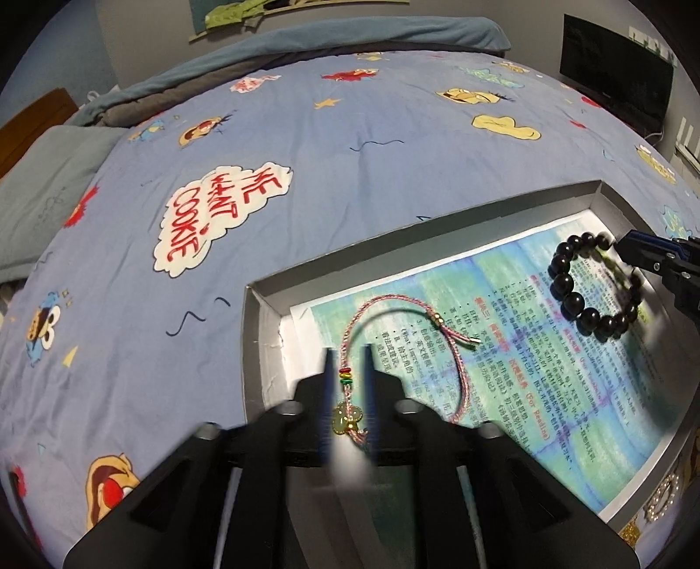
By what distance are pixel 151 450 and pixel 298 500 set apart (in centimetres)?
10.7

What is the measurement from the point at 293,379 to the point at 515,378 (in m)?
0.117

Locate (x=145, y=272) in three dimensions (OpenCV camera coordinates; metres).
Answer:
(-0.188, -0.016, 0.196)

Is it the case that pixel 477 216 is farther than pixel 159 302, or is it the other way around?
pixel 159 302

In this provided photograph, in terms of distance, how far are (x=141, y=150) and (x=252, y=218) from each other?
0.488 m

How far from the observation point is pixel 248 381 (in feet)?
0.351

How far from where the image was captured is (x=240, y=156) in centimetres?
28.4

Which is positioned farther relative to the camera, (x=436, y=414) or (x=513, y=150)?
(x=513, y=150)

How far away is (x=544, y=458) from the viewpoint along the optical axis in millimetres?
88

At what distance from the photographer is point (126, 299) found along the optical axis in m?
0.182

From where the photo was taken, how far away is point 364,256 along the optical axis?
0.144 meters

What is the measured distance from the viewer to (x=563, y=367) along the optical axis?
0.365 feet

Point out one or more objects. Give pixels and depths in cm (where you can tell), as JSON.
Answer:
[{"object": "pink cord bracelet", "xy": [380, 300]}, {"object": "dark screen", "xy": [613, 88]}, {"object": "grey tray", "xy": [416, 236], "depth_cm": 14.4}, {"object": "pearl-like bracelet", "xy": [660, 499]}]

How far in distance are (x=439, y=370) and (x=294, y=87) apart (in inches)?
23.69

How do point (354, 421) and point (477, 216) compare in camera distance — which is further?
point (477, 216)

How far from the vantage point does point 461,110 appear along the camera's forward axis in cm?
29.6

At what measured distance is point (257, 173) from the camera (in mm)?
253

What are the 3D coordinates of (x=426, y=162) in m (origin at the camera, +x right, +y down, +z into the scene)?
(0.072, -0.120, 0.226)
